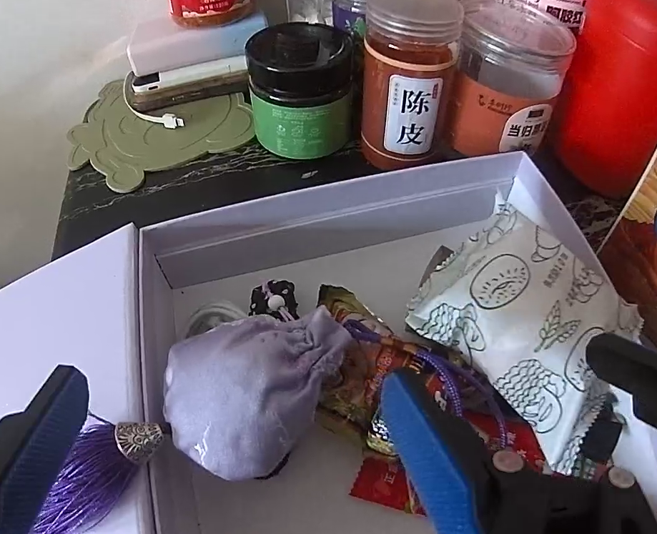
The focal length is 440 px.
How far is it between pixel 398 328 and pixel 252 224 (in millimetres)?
97

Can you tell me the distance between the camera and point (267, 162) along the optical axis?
312 mm

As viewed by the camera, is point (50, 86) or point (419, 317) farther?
point (50, 86)

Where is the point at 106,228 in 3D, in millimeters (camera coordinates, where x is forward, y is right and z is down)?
(278, -155, -27)

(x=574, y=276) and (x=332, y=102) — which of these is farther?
(x=332, y=102)

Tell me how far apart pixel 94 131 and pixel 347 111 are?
0.22m

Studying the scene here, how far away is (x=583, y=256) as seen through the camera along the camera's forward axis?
20.8 cm

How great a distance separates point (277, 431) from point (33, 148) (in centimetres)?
45.6

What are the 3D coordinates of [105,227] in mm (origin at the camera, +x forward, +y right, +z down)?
(278, -155, -27)

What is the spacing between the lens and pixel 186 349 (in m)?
0.16

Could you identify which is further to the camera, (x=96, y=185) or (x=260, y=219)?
(x=96, y=185)

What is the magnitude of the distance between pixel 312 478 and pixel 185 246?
0.14 meters

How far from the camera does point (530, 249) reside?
171 millimetres

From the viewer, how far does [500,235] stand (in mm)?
181

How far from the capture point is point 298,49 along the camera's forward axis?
0.26 m

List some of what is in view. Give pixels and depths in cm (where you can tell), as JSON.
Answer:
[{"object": "lid", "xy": [27, 343], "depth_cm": 18.2}, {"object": "green jar", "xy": [300, 99], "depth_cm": 26.5}, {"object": "orange-filled jar", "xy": [407, 86], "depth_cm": 24.4}, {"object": "red canister", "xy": [621, 78]}, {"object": "lavender drawstring pouch", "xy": [254, 393], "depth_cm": 14.4}, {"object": "green mat", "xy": [156, 136], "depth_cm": 32.6}]

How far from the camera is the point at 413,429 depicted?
0.10m

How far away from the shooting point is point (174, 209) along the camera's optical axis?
0.29 metres
